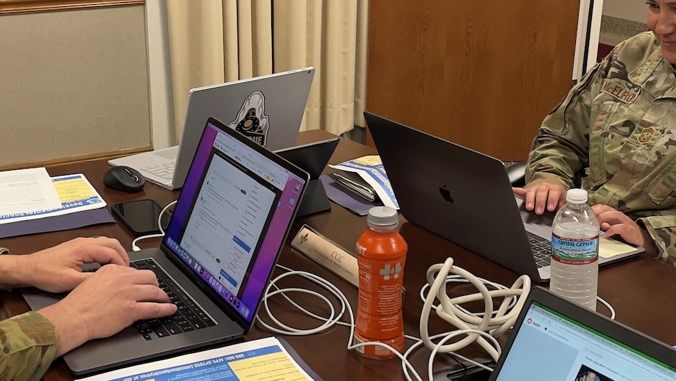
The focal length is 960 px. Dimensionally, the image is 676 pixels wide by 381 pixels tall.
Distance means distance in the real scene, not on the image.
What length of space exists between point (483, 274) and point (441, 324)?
202mm

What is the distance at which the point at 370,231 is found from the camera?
1.26 metres

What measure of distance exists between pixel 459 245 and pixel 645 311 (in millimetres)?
344

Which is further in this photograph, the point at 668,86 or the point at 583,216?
the point at 668,86

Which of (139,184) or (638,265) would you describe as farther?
(139,184)

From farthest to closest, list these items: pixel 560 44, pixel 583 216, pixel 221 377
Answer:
pixel 560 44, pixel 583 216, pixel 221 377

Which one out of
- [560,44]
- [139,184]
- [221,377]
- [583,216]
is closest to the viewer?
[221,377]

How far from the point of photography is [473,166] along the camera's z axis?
1.45 meters

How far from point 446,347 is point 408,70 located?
9.06 ft

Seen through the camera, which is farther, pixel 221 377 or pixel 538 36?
pixel 538 36

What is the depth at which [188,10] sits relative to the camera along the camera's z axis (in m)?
3.64

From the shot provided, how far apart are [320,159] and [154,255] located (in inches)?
15.6

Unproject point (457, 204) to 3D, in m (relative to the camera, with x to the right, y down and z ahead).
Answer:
(0.19, 0.02, 1.57)

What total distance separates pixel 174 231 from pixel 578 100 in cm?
106

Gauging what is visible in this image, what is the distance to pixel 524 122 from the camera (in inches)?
151

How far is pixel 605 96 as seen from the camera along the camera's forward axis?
2124 millimetres

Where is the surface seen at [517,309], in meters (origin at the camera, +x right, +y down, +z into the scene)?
(0.25, 0.17, 1.36)

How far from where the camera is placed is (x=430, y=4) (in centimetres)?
380

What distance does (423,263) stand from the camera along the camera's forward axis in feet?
5.29

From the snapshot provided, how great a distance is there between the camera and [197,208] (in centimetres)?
151

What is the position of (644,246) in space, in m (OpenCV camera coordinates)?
(0.54, 0.10, 1.71)

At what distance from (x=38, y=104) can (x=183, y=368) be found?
2.57 meters

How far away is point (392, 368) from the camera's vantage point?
127cm
